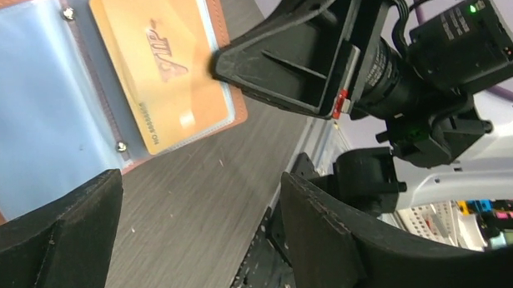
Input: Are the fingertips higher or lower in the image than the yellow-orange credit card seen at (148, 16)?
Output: lower
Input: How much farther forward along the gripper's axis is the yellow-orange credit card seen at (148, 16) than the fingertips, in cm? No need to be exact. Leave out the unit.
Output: 6
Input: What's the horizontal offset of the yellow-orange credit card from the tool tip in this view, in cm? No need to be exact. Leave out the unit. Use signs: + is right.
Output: -2
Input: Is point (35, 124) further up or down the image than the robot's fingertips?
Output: up
